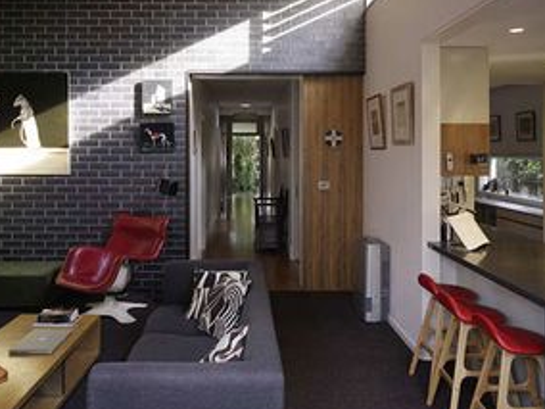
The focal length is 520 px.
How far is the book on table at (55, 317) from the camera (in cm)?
341.0
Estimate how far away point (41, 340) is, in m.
3.06
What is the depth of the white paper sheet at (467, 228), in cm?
347.6
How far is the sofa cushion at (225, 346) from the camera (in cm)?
235.5
